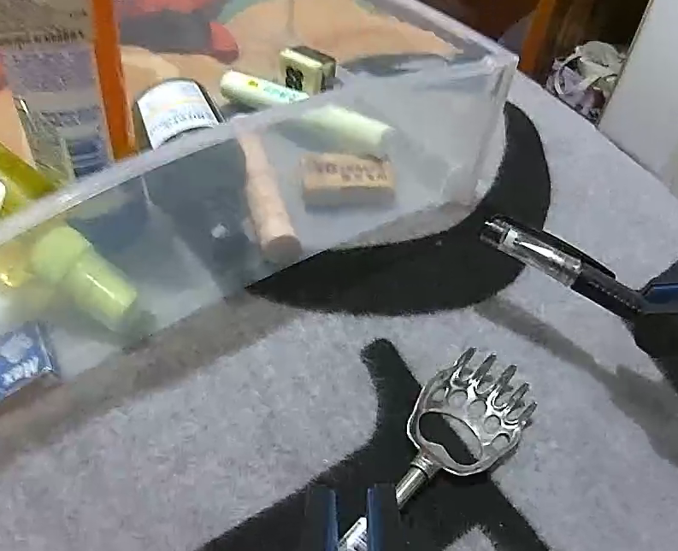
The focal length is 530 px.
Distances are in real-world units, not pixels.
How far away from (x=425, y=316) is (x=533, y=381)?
0.05m

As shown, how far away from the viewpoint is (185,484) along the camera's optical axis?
0.483ft

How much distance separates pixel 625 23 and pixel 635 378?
1.71 metres

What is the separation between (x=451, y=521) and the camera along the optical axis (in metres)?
0.14

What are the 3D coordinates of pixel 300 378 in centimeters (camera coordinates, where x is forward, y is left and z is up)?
(17.5, 1.3, -3.4)

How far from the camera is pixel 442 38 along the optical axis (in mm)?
205

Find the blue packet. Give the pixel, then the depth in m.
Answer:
(0, 373), 0.143 m

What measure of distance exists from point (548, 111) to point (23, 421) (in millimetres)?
323

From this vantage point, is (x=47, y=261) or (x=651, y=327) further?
(x=651, y=327)

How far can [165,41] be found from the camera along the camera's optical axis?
0.832 feet

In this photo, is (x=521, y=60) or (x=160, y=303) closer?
(x=160, y=303)

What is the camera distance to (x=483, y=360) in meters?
0.18

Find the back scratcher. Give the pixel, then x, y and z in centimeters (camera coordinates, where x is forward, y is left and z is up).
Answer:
[470,416], at (16.9, -4.5, -4.7)

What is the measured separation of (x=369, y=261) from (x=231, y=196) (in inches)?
2.80

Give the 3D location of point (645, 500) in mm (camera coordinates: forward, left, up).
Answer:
(150, -109, -75)

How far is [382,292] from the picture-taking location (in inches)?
7.91

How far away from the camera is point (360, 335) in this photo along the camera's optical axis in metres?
0.19

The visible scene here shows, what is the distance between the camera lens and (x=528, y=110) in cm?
29.8

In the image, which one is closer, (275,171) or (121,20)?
(275,171)
